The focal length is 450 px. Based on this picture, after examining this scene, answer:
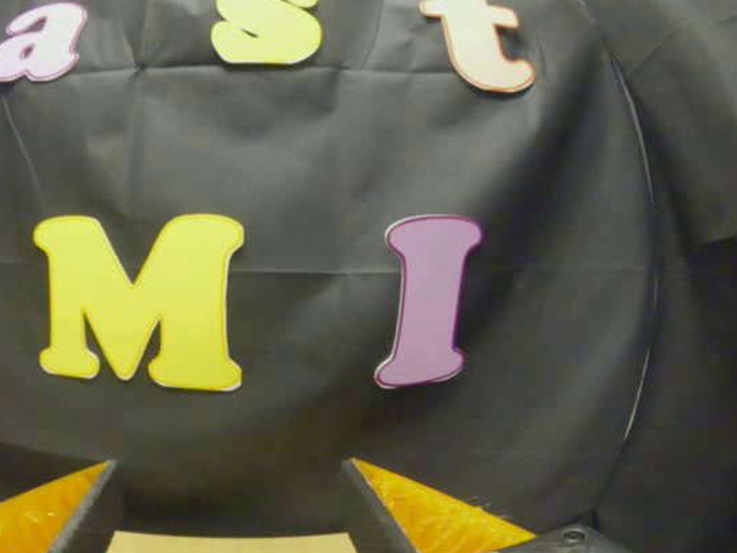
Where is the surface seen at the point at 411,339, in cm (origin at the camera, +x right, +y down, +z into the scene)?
(7.1, 11.1, 68.5)

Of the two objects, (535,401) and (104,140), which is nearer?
(104,140)

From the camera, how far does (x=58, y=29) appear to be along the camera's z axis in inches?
22.97

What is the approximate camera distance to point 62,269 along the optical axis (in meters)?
0.566

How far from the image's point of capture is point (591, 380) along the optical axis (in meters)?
0.757

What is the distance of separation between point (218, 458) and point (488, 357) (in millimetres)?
495

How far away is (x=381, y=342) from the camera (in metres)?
0.679

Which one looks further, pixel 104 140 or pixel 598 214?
pixel 598 214

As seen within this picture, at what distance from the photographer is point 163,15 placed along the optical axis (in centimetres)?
63.0

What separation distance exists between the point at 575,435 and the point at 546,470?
93 mm

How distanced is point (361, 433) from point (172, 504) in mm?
368

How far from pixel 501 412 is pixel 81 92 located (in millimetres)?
1002

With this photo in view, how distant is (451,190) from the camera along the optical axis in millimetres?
724

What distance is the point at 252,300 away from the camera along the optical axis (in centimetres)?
64.2

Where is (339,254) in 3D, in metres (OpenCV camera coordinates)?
(-0.044, -0.039, 0.675)

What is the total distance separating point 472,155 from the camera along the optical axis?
739mm

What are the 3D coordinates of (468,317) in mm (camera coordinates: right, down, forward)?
(169, 75, 710)

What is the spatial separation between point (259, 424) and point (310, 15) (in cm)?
86.3

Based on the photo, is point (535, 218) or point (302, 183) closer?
point (302, 183)

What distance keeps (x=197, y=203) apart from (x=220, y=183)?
0.053m

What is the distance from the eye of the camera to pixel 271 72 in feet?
2.257
